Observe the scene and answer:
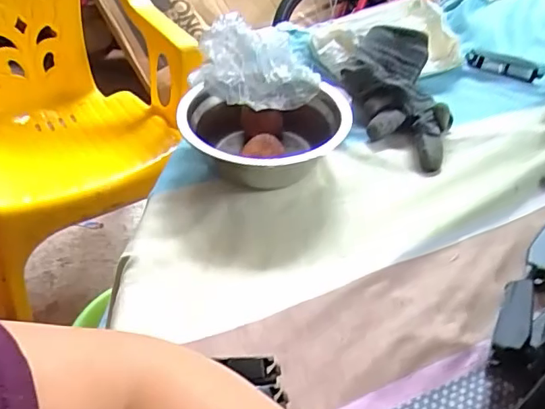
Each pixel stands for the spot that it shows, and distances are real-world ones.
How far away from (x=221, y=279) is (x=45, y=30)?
3.963ft

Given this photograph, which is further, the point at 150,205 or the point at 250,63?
the point at 250,63

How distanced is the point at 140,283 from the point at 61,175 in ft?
3.29

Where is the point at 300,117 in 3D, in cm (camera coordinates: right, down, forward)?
(2.4, -7.7, 46.4)

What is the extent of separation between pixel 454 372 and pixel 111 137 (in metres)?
1.09

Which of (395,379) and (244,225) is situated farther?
(244,225)

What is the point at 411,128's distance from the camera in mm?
468

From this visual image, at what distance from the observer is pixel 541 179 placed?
17.32 inches

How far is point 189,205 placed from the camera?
40.7 centimetres

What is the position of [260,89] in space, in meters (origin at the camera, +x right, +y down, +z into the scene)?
(-0.011, -0.102, 0.465)

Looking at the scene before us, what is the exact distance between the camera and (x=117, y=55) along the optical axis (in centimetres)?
228.4

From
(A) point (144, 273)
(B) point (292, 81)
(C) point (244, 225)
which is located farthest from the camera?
(B) point (292, 81)

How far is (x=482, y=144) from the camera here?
476mm

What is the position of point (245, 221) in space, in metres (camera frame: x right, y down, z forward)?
(-0.021, 0.012, 0.395)

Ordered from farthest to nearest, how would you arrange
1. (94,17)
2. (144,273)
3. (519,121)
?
(94,17) > (519,121) > (144,273)

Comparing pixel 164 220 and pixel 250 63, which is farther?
pixel 250 63

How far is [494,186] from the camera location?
423 millimetres

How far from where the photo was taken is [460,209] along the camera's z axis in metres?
0.40

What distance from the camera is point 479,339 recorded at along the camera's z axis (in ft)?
1.08

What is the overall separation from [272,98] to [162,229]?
150mm

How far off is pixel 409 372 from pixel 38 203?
871mm

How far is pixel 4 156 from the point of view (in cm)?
123.2

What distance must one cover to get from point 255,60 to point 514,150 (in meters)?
0.24
